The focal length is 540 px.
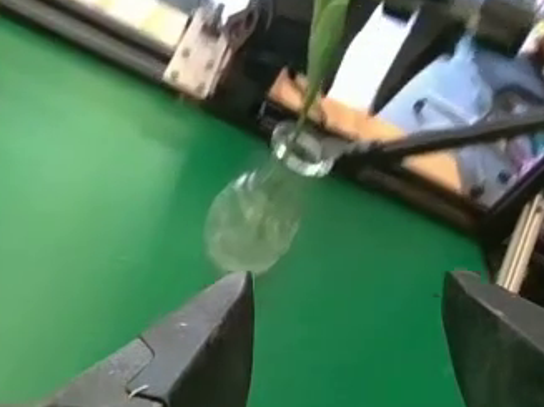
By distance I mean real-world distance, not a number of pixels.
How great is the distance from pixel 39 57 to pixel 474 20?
1.324ft

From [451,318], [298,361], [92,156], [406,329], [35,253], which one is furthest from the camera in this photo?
[406,329]

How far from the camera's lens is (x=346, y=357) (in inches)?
18.21

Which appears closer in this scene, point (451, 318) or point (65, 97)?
point (451, 318)

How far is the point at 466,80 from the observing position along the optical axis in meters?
3.372

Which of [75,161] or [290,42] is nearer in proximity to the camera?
[75,161]

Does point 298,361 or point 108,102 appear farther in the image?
point 108,102

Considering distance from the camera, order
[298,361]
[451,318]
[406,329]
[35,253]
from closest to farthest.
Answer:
[451,318]
[35,253]
[298,361]
[406,329]

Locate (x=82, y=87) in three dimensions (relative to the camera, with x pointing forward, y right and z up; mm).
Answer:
(533, -183, 113)

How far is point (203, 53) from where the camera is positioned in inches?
25.13

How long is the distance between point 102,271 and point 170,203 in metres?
0.100

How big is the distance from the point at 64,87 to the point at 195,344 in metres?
0.502

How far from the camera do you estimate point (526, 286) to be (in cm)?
73.0

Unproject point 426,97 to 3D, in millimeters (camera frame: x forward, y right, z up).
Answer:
(3038, 887, 608)

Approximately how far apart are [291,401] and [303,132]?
0.205 m

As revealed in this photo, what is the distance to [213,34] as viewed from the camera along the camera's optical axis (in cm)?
68.0

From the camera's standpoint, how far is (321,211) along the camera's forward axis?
0.582 metres

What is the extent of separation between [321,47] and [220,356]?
26.8 centimetres

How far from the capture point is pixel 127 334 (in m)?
0.383

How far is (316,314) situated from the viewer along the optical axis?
48.0 cm

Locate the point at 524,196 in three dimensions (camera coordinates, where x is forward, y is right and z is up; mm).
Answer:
(641, 309, 8)

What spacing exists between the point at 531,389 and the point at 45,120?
48.0cm

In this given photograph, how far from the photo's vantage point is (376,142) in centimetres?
61.8
